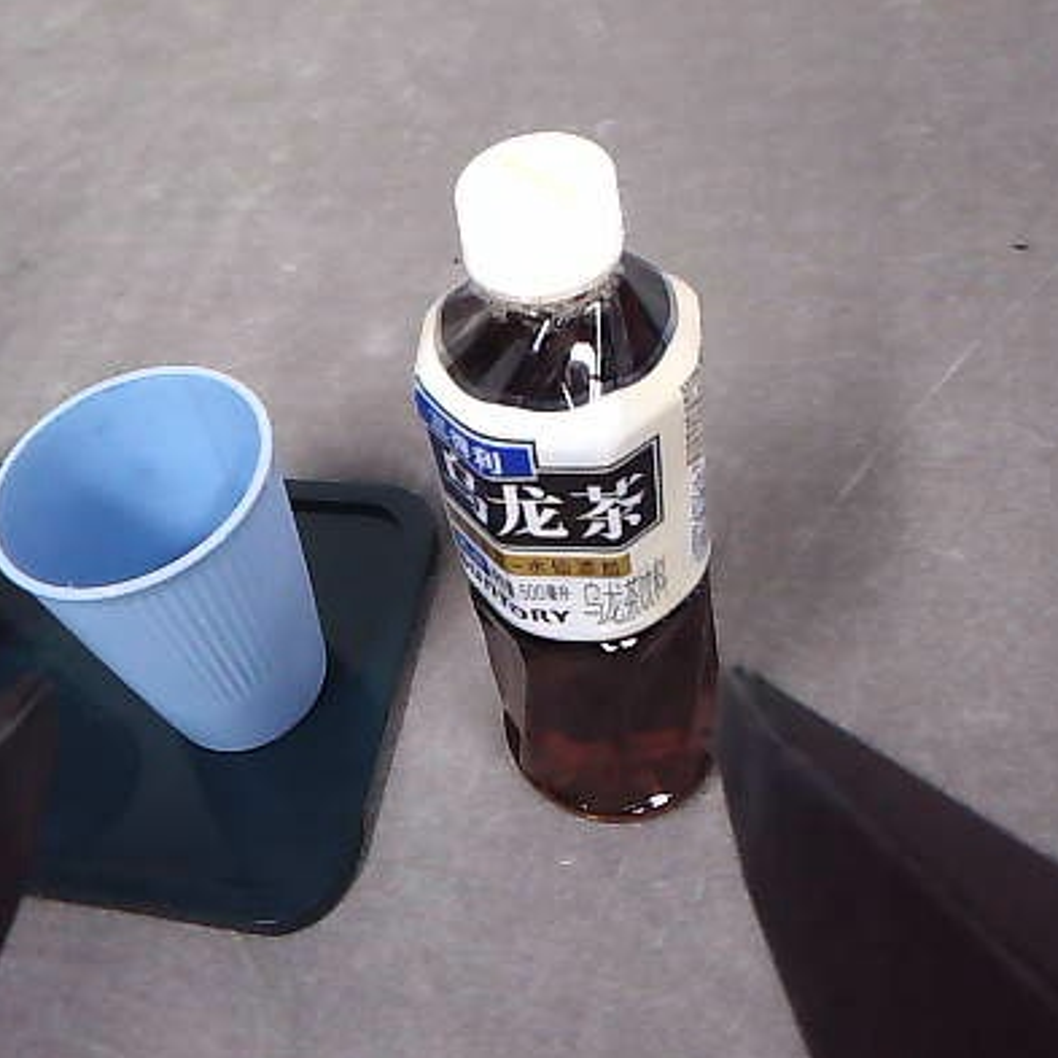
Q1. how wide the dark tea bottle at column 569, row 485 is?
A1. 5.6cm.

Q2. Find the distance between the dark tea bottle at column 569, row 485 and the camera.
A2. 24.1cm.

